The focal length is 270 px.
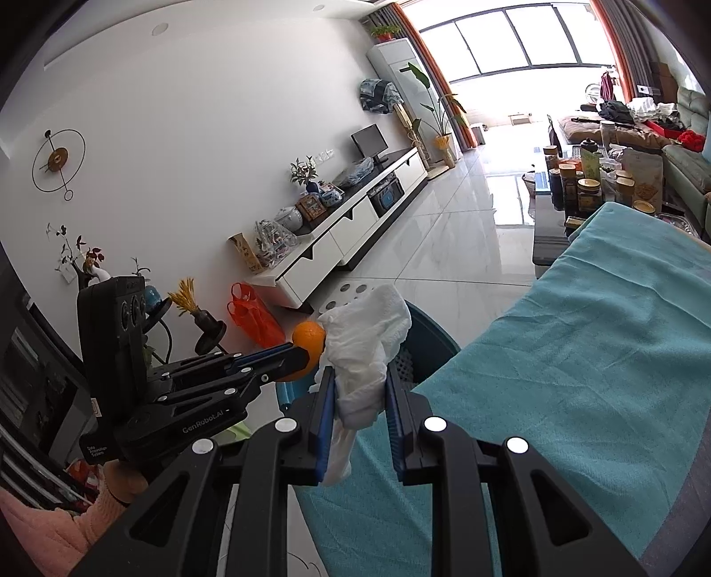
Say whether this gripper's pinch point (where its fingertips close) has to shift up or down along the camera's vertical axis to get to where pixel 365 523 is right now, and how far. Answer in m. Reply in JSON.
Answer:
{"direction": "down", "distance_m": 0.093}

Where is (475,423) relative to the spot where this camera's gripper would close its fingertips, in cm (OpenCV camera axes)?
(7.0, 3.5, 1.6)

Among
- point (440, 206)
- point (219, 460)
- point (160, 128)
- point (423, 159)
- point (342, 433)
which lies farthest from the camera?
point (423, 159)

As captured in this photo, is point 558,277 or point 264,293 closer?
point 558,277

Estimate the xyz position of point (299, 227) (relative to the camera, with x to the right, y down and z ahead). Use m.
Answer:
(-0.404, -0.551, 1.796)

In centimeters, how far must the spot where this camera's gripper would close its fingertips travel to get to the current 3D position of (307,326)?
10.5

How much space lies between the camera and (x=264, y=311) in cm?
154.2

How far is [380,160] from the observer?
94.93 inches

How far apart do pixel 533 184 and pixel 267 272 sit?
6.143 feet

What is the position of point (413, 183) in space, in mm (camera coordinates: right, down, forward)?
(531, -1179, 2391)

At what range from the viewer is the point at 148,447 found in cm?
10.1

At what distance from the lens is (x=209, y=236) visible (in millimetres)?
1502

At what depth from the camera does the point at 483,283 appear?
1.253 metres

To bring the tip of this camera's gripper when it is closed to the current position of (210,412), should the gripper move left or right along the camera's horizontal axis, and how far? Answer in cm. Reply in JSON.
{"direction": "left", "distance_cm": 8.0}

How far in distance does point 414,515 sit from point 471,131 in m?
3.833

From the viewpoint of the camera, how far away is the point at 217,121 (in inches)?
54.20

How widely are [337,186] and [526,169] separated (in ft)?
5.782

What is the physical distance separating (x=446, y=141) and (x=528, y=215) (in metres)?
1.680

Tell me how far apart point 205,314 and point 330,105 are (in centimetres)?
211.4

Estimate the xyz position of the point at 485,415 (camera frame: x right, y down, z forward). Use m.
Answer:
(0.078, 0.067, 0.146)

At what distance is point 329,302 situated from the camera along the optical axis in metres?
1.719

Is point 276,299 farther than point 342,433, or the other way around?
point 276,299

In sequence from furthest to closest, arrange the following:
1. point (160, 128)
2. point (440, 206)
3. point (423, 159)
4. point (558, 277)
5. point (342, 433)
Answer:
point (423, 159)
point (440, 206)
point (160, 128)
point (558, 277)
point (342, 433)

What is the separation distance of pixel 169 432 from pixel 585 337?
26.3 cm

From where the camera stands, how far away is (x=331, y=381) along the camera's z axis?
105 millimetres

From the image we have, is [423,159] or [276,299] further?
[423,159]

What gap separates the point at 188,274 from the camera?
143.0 cm
